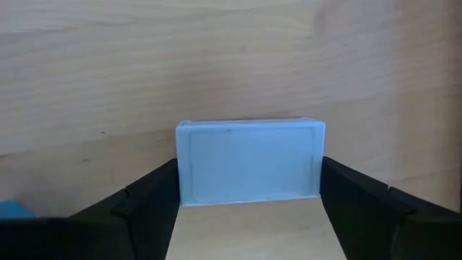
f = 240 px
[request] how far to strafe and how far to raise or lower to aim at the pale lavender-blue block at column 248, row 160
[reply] 0.3 cm left, 0.9 cm up
